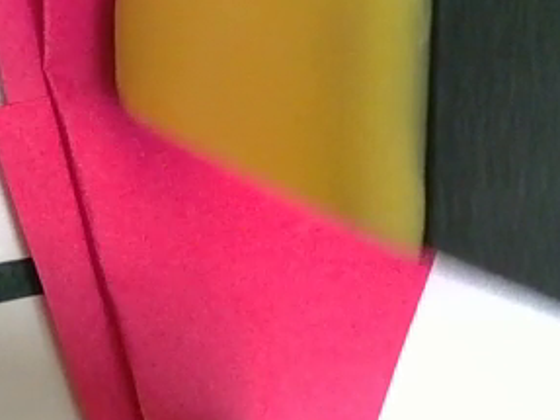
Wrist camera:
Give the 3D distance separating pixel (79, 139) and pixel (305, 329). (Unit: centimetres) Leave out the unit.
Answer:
3.9
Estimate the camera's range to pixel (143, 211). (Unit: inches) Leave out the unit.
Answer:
3.4
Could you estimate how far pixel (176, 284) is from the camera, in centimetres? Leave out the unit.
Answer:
8.9
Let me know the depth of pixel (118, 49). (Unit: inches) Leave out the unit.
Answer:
3.2
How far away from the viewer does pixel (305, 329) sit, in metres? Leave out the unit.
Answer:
0.102
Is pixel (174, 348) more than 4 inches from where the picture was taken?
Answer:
No
